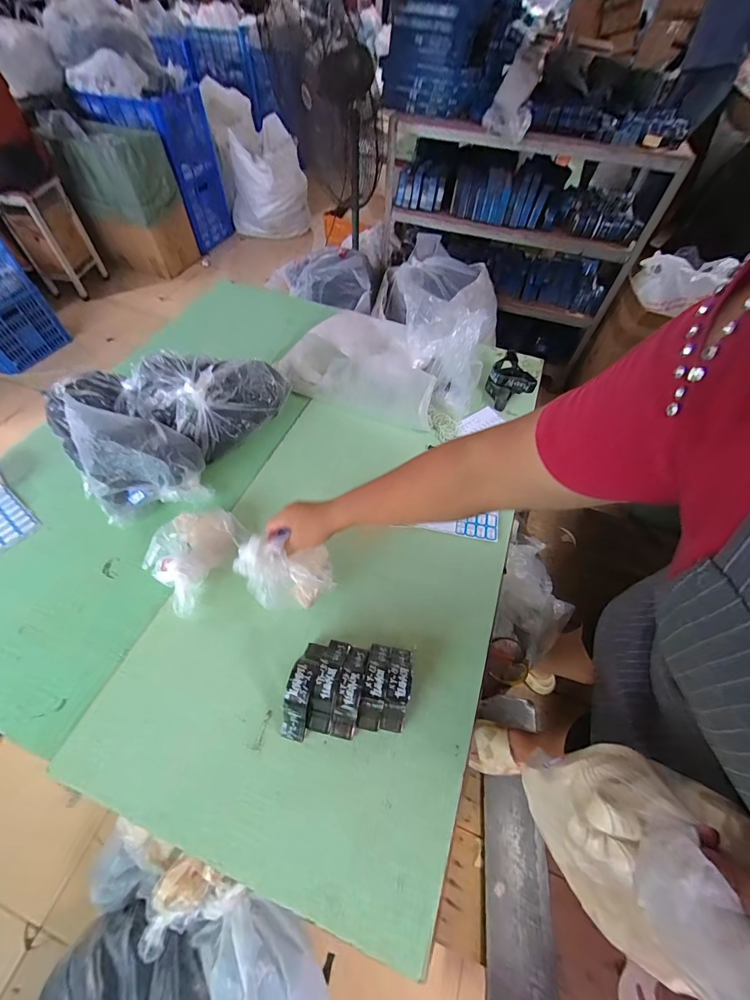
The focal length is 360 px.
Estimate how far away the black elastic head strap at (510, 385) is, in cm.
93.7
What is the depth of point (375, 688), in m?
0.51
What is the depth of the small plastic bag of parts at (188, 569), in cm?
63.4
